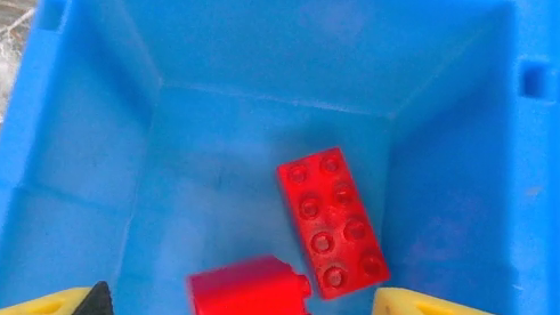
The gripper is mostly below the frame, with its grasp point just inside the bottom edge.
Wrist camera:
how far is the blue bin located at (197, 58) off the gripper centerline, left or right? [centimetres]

1.9 centimetres left.

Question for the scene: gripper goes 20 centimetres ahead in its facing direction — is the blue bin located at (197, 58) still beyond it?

No.

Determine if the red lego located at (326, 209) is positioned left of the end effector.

No.

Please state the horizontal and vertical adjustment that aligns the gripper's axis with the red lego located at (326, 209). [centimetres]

4.1 centimetres right; 4.4 centimetres down.

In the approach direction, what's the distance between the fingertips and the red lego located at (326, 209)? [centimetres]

Roughly 10.4 centimetres.

